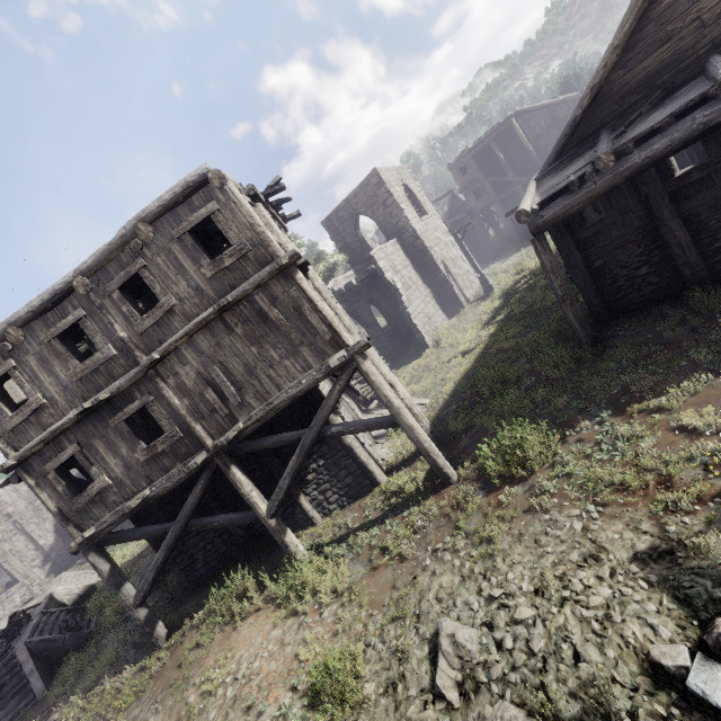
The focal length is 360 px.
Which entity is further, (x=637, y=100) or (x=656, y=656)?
(x=637, y=100)

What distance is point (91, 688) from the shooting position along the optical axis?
1062cm

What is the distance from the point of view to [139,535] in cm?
1011

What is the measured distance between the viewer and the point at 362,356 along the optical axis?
948 cm

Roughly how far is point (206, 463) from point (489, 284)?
22339 mm

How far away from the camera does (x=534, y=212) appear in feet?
33.8

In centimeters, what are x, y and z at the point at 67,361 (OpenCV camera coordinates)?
(-771, 1, 948)

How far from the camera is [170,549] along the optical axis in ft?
32.9

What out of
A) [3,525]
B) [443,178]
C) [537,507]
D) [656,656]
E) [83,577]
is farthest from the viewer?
[443,178]

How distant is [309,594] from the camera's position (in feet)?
29.0

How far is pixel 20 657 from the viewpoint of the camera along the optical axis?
13.3 m

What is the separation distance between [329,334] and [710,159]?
10.7m

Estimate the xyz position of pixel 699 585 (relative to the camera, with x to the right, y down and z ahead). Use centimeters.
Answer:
(435, 289, 463)

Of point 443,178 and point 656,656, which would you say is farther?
point 443,178

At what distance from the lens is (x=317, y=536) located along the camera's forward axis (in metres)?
11.5

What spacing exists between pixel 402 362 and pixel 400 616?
668 inches

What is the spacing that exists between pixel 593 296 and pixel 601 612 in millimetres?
10175

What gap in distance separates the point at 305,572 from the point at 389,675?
11.3 ft

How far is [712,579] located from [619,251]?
9918 mm

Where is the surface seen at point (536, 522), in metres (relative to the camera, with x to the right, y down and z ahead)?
(3.42, 3.14, 7.00)

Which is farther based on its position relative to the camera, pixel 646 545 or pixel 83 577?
pixel 83 577

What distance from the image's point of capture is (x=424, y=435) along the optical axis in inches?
380

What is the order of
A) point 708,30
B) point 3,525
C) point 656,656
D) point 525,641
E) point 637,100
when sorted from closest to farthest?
point 656,656 < point 525,641 < point 708,30 < point 637,100 < point 3,525
